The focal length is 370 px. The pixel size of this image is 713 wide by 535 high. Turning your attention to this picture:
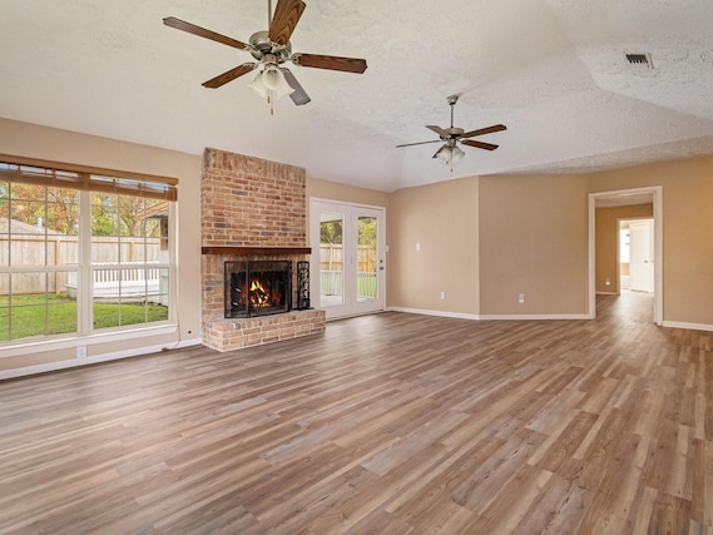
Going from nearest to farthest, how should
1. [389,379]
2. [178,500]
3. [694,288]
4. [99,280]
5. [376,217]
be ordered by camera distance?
[178,500], [389,379], [99,280], [694,288], [376,217]

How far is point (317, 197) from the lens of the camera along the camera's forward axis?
6476mm

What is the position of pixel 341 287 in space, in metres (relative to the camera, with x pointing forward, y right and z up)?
(7.02, -0.30, -0.38)

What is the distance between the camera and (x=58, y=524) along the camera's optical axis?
161cm

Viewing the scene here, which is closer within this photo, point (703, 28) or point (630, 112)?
point (703, 28)

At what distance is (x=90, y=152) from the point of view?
4.01 meters

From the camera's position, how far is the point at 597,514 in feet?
5.56

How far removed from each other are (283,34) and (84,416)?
3.05 meters

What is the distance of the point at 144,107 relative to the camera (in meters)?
3.86

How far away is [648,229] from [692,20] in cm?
1052

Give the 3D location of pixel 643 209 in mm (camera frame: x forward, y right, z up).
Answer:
(9499, 7296, 1467)

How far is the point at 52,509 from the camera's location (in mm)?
1716

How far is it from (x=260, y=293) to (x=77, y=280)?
2.20m

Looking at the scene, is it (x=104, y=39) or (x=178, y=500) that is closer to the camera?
(x=178, y=500)

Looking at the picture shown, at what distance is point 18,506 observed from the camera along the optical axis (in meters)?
1.74

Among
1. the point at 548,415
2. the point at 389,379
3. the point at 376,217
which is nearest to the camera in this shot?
the point at 548,415

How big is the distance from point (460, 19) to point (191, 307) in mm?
4380

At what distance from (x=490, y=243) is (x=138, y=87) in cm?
568

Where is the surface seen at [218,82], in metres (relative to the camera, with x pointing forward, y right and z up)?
(2.81, -1.06, 1.43)

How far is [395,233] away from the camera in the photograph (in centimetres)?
790

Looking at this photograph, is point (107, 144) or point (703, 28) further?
point (107, 144)

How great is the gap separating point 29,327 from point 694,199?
29.3ft

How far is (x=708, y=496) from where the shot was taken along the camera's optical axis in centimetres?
182
